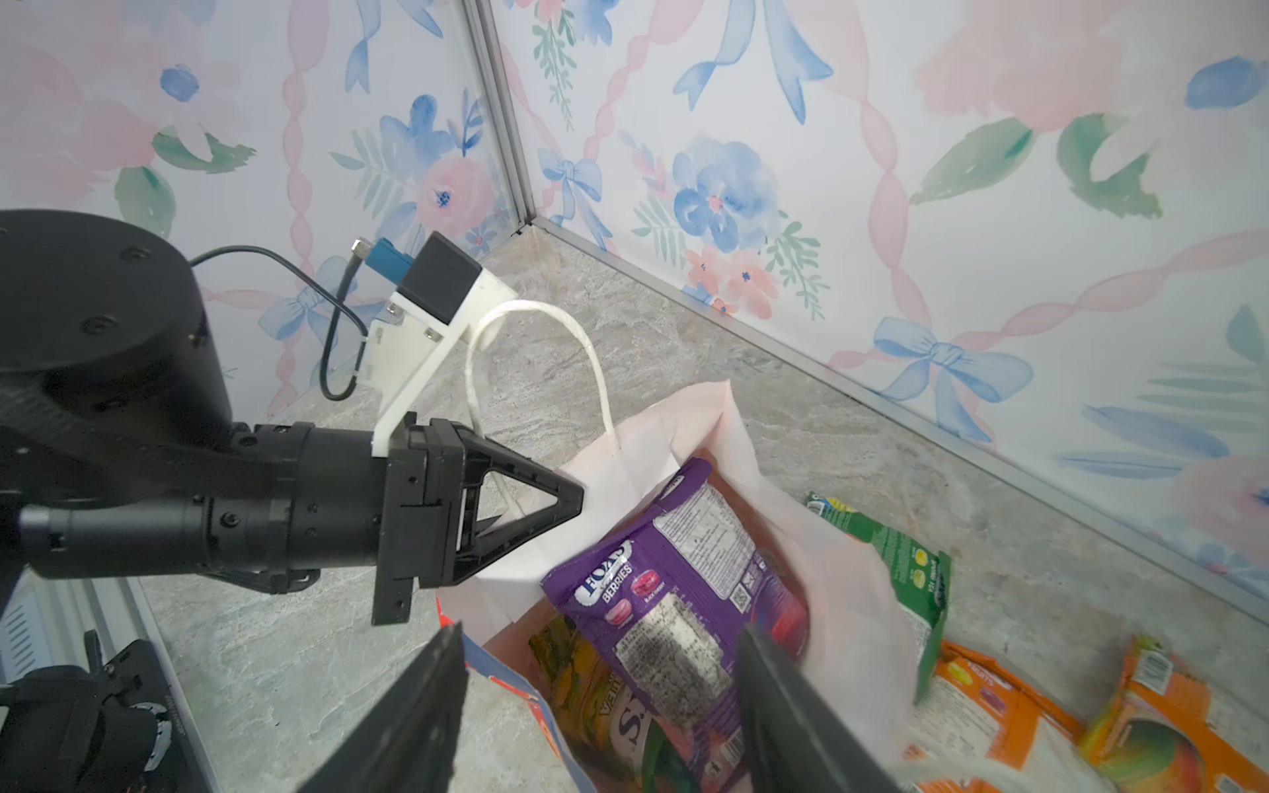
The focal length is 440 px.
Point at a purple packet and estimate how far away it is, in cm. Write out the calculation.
Position in the image: (663, 593)
Opposite edges: (630, 685), (772, 570)
Span in pixels = sqrt((772 - 630)^2 + (685 - 570)^2) = 183 px
True span ≈ 11.2 cm
Distance = focal length * true span / span in pixels = 440 * 11.2 / 183 = 26.9 cm
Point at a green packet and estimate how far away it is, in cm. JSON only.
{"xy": [919, 568], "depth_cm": 42.0}
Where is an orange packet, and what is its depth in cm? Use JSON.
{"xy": [985, 714], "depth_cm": 35.6}
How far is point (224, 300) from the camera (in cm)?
56.6
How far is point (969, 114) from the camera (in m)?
0.357
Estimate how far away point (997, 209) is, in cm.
38.2
